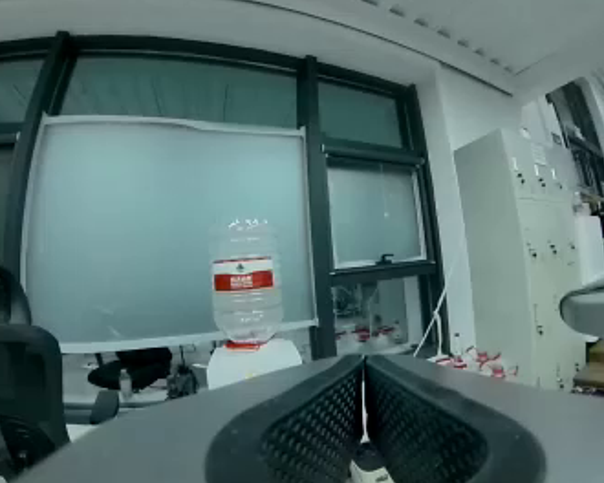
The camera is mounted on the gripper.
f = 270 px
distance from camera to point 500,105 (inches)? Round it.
Depth: 75 inches.
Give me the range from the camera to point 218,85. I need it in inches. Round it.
Around 62 inches.
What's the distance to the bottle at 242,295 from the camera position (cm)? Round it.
It's roughly 85 centimeters from the lens.
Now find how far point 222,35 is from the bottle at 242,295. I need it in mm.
They're about 1533 millimeters apart.
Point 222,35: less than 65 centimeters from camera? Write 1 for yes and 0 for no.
0
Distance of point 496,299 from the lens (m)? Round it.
Maybe 1.32 meters.
